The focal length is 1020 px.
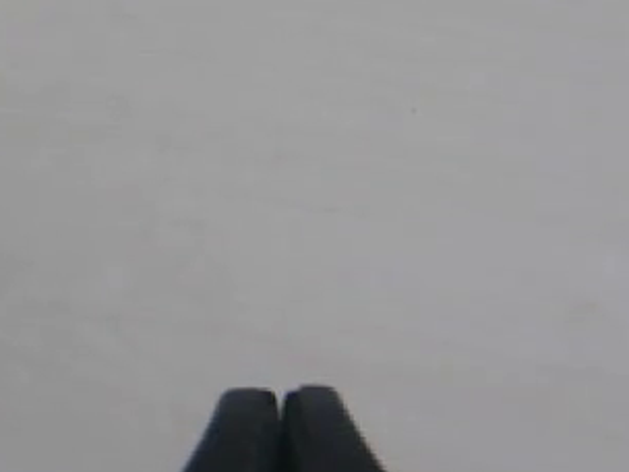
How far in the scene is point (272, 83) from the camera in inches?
15.92

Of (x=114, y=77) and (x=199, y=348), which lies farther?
(x=114, y=77)

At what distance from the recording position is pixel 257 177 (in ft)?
1.285

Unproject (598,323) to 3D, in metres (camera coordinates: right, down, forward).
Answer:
(0.101, 0.031, 0.371)

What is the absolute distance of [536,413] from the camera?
1.184 ft

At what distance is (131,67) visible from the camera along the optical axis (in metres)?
0.407

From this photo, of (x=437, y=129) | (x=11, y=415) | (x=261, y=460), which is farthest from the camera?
(x=437, y=129)

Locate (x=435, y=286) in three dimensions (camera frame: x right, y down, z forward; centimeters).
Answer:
(4.4, 1.8, 37.7)

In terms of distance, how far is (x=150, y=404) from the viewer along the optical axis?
364 mm

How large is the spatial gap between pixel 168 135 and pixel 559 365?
0.555ft

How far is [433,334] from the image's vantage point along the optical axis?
0.371 meters

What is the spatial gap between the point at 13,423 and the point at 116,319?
0.051m

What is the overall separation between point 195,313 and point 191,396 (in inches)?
1.18

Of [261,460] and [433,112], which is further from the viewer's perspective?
[433,112]

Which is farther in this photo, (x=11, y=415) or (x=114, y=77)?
(x=114, y=77)

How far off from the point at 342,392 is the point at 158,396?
0.214 ft

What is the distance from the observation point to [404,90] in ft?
1.323

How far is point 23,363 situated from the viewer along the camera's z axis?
1.210ft

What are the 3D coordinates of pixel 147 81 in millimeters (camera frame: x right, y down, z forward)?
(-67, -62, 405)

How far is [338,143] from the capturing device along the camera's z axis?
15.58 inches

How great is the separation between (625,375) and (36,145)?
0.772 feet

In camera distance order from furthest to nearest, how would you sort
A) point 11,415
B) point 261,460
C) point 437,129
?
point 437,129, point 11,415, point 261,460

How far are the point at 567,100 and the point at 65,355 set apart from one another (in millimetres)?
214
